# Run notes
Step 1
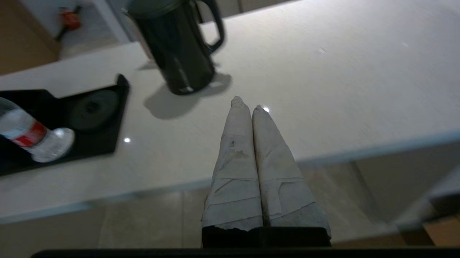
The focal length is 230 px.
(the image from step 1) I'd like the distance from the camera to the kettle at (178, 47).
52.6 centimetres.

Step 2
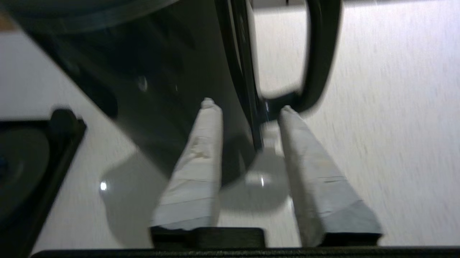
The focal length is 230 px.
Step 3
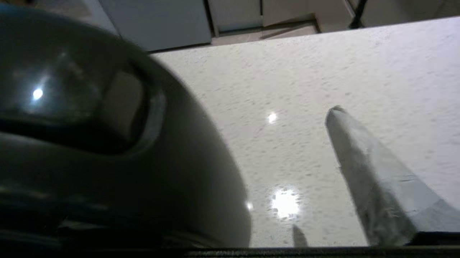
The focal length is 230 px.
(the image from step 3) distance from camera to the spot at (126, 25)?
156.3 centimetres.

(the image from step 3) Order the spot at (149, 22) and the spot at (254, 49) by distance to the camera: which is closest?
The spot at (254, 49).

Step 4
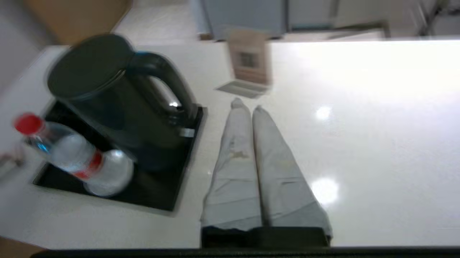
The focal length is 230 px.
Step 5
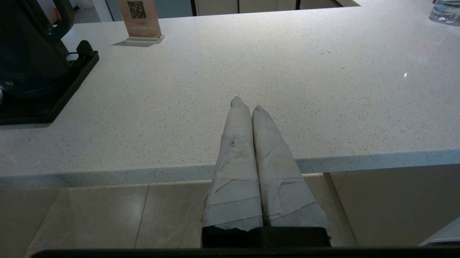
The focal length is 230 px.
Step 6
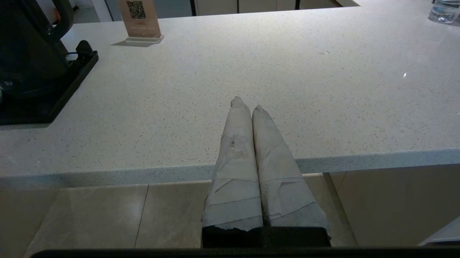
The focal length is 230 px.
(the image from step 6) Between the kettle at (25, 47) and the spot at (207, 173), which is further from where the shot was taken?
The kettle at (25, 47).

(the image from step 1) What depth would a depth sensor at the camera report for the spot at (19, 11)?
245.9 centimetres.

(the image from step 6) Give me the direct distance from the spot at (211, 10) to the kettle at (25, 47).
179.0 centimetres.

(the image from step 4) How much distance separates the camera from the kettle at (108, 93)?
31.2 centimetres.

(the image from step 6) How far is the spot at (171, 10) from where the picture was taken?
187.2 centimetres.

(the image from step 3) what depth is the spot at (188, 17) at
151.1 centimetres.

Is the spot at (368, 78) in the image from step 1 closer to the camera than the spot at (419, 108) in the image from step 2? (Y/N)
N.

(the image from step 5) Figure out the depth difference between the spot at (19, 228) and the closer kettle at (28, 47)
65.4 centimetres.

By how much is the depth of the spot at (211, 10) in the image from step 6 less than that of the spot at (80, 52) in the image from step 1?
88.1 centimetres.

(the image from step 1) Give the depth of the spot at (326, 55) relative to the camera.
60.9 centimetres.

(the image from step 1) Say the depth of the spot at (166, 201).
139.3 centimetres.

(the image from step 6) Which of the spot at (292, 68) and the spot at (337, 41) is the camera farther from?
The spot at (337, 41).

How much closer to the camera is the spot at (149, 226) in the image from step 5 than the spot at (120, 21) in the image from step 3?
39.8 centimetres.

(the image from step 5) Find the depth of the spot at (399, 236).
77.8 centimetres.

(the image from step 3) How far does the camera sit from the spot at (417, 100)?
26.3 centimetres.

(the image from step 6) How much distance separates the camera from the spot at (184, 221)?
115.5 centimetres.

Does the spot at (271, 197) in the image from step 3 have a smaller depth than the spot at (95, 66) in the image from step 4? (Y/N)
Y.

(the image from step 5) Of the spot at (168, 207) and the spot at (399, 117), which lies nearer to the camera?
The spot at (399, 117).

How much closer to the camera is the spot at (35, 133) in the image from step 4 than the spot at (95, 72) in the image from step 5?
19.8 centimetres.

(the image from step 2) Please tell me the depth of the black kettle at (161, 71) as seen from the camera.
14.5 centimetres.

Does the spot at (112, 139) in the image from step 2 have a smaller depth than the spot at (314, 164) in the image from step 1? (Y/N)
Y.

